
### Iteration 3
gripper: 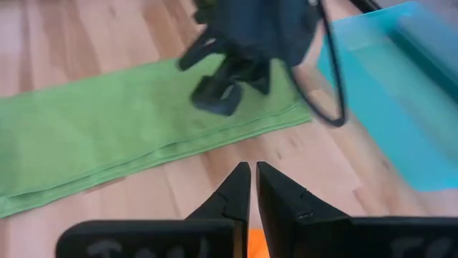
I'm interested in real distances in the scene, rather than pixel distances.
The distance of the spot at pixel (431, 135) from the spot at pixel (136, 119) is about 41.5 cm.

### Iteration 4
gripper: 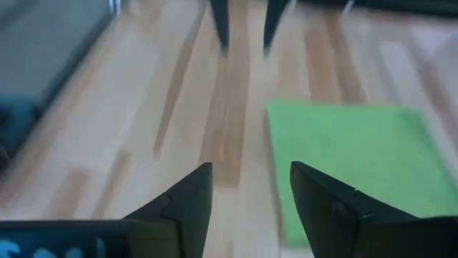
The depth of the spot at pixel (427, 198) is 25.5 cm.
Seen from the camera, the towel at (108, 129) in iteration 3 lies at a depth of 30.1 cm.

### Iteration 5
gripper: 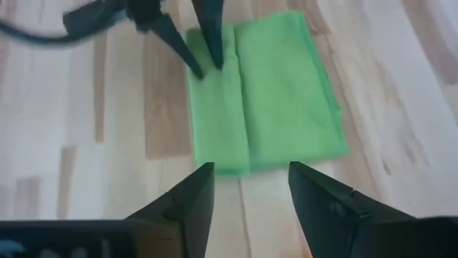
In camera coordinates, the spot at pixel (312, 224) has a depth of 8.2 cm.
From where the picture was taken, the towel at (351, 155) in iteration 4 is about 28.1 cm away.
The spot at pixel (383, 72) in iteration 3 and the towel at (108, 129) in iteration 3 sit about 43.5 cm from each other.
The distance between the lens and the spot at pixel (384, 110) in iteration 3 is 28.3 cm.
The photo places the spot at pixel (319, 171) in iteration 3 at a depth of 29.3 cm.
